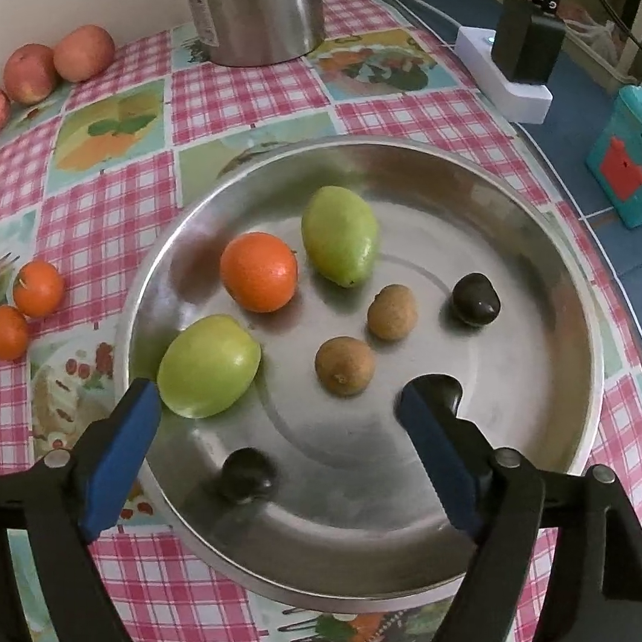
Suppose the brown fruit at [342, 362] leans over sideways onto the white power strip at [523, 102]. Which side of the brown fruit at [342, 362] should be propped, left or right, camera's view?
Right.

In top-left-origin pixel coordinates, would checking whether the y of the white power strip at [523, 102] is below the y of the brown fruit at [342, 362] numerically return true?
Yes.

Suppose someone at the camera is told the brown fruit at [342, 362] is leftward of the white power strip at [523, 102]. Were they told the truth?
Yes.

